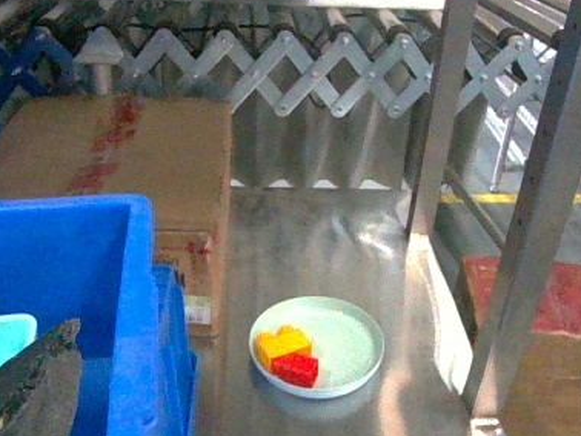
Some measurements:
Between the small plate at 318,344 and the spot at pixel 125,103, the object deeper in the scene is the spot at pixel 125,103.
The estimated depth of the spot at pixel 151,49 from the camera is 1.138m.
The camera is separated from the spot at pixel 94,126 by 1.026m.
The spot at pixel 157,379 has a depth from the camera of 0.351m.
